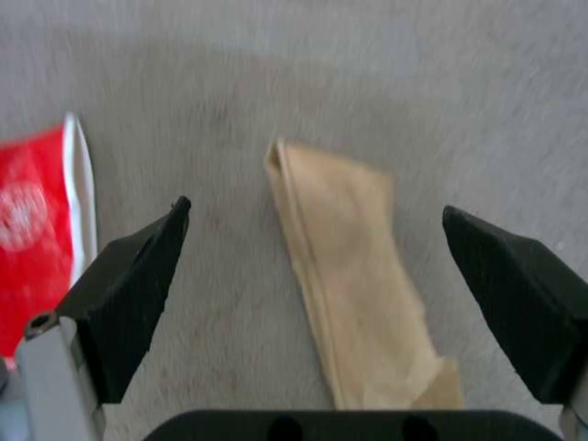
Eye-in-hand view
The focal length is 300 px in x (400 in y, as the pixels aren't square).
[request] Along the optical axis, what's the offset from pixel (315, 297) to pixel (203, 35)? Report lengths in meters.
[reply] 0.080 meters, approximately.
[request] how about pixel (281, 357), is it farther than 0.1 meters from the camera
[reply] Yes.
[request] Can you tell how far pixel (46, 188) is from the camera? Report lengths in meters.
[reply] That's 0.229 meters.
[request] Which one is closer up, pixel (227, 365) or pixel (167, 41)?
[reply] Pixel (227, 365), by the look of it.
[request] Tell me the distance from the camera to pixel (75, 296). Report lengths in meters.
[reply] 0.077 meters.
